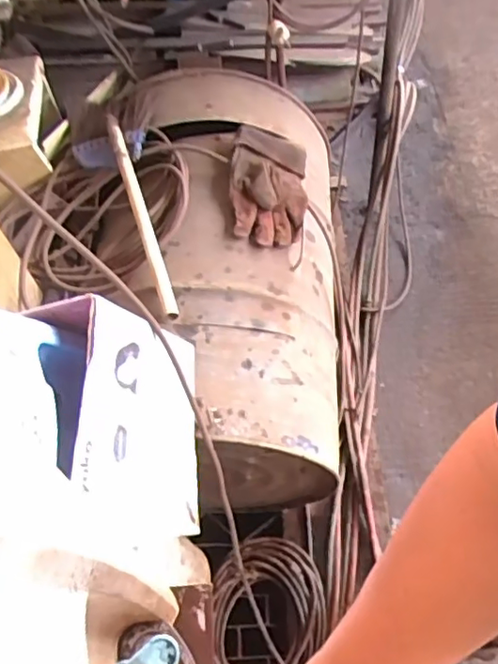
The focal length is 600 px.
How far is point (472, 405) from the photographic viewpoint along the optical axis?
1.396m

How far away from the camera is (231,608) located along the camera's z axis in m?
1.230

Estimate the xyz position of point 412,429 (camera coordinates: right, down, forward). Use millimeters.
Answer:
(381, 227, 1381)

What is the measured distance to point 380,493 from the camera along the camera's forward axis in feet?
4.320

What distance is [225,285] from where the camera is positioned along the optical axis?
1070mm

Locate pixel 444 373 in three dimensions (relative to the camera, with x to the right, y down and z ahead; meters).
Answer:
(0.482, 0.102, 1.463)

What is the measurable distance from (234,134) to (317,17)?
1.657ft

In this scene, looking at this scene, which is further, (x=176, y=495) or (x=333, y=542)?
(x=333, y=542)

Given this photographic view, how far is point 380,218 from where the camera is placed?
5.463 feet

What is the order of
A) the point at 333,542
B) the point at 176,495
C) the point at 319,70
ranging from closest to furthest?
the point at 176,495 → the point at 333,542 → the point at 319,70

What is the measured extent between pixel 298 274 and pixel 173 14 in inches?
36.33

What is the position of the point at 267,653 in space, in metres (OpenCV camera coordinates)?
(0.037, 0.641, 1.181)

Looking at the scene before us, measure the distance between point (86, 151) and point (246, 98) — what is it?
341mm

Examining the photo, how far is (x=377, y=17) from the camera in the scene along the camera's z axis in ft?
5.621

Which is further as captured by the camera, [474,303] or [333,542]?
[474,303]

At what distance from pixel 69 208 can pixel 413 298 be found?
0.899 m

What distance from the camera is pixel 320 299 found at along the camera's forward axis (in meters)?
1.170

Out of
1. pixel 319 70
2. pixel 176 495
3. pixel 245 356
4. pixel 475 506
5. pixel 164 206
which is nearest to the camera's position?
pixel 475 506

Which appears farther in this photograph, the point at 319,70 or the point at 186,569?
the point at 319,70

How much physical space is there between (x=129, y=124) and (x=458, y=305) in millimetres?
942

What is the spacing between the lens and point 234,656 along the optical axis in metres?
1.192

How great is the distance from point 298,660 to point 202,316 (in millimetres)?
685

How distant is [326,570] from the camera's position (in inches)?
49.36
